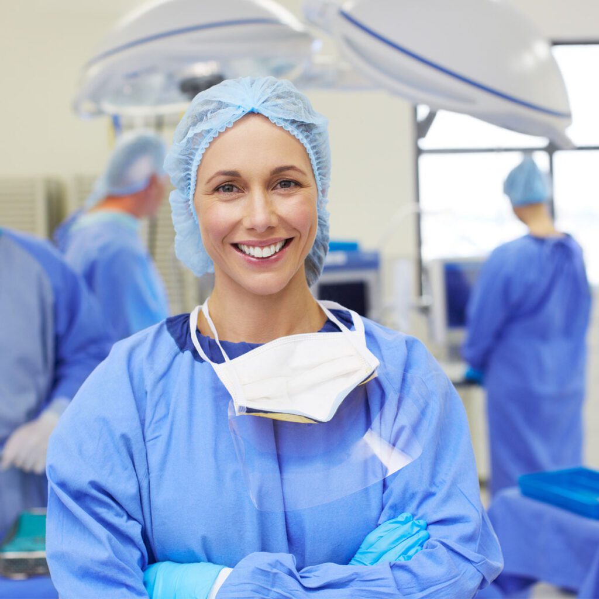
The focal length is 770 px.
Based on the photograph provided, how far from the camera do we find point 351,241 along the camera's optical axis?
343 centimetres

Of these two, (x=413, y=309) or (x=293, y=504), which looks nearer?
(x=293, y=504)

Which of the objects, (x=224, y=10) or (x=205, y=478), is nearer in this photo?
(x=205, y=478)

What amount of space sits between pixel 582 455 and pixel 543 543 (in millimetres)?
1669

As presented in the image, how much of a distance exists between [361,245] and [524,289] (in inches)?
49.7

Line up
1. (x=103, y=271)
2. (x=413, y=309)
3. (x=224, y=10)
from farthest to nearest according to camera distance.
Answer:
1. (x=413, y=309)
2. (x=103, y=271)
3. (x=224, y=10)

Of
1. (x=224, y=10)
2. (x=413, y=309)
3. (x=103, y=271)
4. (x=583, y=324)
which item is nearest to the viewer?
(x=224, y=10)

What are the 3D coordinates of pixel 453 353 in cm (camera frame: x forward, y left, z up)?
(408, -82, -28)

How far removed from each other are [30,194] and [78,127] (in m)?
0.50

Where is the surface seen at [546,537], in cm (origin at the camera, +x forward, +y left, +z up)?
(202, -65, -63)

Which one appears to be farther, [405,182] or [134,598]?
[405,182]

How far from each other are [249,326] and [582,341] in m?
2.63

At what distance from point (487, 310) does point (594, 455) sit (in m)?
1.53

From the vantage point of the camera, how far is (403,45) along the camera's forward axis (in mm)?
1267

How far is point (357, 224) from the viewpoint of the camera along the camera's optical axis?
439 centimetres

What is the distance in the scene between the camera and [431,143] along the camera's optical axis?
4.60m

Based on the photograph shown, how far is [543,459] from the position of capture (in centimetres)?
339

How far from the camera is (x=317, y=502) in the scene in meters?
1.02

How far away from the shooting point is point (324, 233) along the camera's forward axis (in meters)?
1.23

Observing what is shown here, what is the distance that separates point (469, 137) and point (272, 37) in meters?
3.19

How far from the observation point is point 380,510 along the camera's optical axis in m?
1.05

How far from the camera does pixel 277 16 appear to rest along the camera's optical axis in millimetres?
1677

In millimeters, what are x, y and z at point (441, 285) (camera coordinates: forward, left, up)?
(3871, -716, 69)
